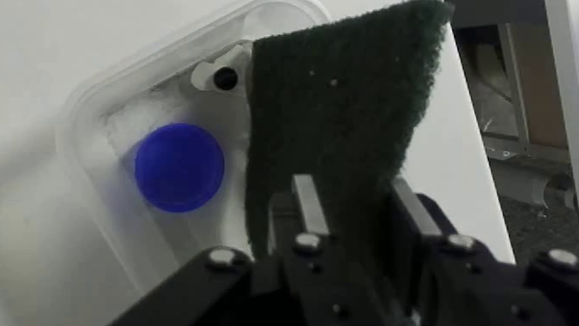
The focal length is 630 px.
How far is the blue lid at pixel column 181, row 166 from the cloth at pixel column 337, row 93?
around 0.115m

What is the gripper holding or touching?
The gripper appears to be holding a dark green, rough-textured pad.

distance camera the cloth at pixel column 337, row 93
around 0.171m

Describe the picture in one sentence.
A black gripper is at a dark green, rough-textured pad over a translucent plastic container that holds a round blue cap and a small whitish piece with a dark hole, on a white surface.

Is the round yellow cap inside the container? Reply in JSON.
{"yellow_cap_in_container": false, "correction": "The round cap in the container is blue, not yellow."}

